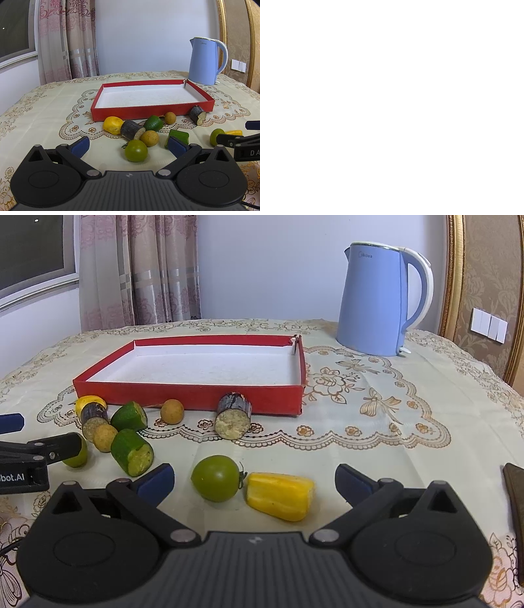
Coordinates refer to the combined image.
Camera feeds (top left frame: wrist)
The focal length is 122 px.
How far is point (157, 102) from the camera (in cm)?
34.2
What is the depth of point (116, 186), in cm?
5.1
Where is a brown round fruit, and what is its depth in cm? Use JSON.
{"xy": [149, 138], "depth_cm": 19.5}
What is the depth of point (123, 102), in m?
0.347
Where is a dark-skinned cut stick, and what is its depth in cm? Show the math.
Position in the image: (131, 131)
Edges: (122, 124), (140, 136)
Apparent size = √((140 - 122)² + (136 - 124)²) = 22 px
Actual size ≈ 3.8 cm
Distance = focal length × actual size / apparent size = 122 × 3.8 / 22 = 21.1 cm
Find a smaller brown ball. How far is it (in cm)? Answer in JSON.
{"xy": [170, 118], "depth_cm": 24.7}
